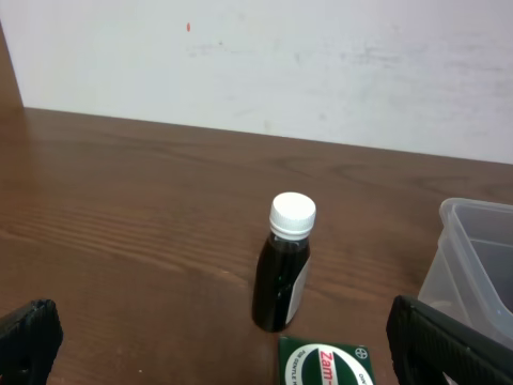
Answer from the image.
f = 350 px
**What left-right and up-down translation of the end effector aligns it with the green Zam-Buk box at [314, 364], leaving depth alone? I need it in mm. Tell me briefly.**
65 mm to the right and 129 mm down, roughly.

**Do you need to move left to be aligned with the container at [466, 287]? Yes or no?**
No.

**How far are the pincers' tips from the dark bottle? I need it in mm. Tell me briefly.**
Roughly 156 mm.

**Depth reading at the green Zam-Buk box? I need it in mm. Tell me briefly.**
Approximately 227 mm.

**Tell me how much farther the gripper must advance to line up with the container at [466, 287]. I need it in mm. Tell me briefly.**
Close to 93 mm.

